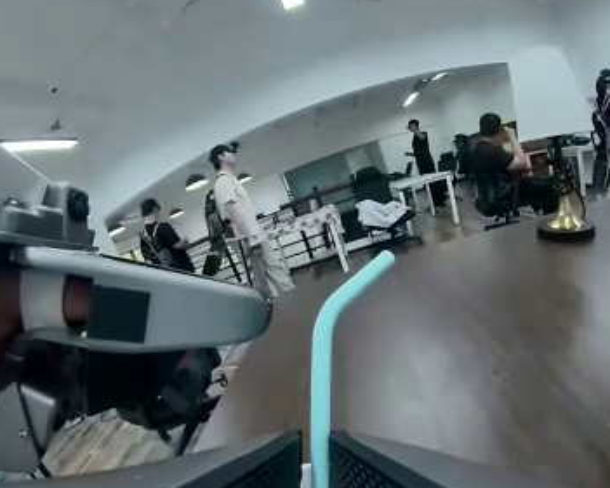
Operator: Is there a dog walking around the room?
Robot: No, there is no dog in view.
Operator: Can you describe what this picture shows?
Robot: A gripper holds a bent light-blue tube by a dark wooden table, with several people, desks and chairs in a bright room behind it.
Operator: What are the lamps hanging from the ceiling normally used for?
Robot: They are used to light up the room.
Operator: Which one is less deep in the scene, the surface at (563, 254) or the surface at (148, 132)?
Robot: surface at (563, 254)
Operator: Compute the depth of the straw located at (324, 424) in camera coordinates. Report lengths in meters. Leave out the unit.
Robot: 0.091
Operator: Give the depth of the surface at (416, 115) relative to the camera. Report lengths in meters. Leave out the unit.
Robot: 4.329
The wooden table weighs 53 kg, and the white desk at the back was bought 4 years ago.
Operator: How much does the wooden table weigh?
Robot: 53 kg
